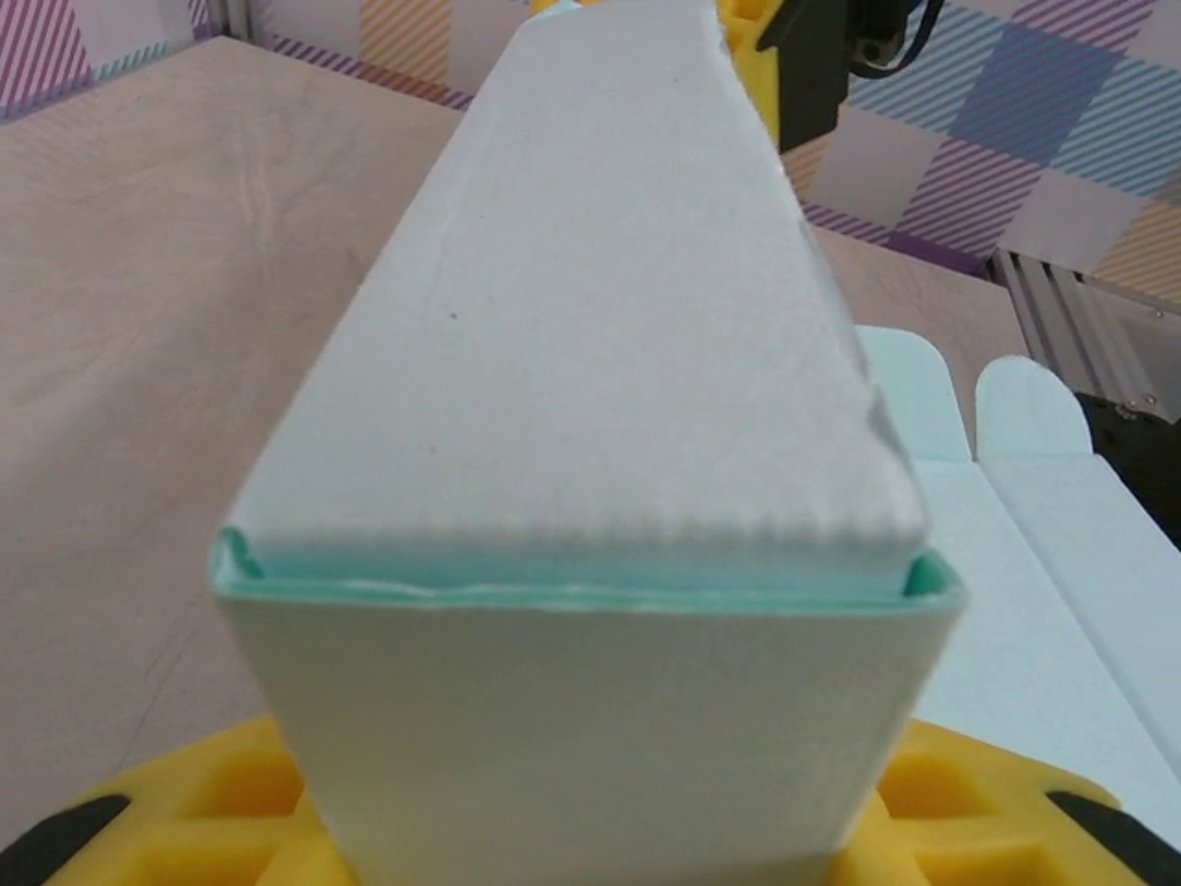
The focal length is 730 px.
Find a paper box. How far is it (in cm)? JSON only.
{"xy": [587, 598], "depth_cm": 4.3}
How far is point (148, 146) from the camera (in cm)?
48.0
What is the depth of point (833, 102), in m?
0.220
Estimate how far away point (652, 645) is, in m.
0.043
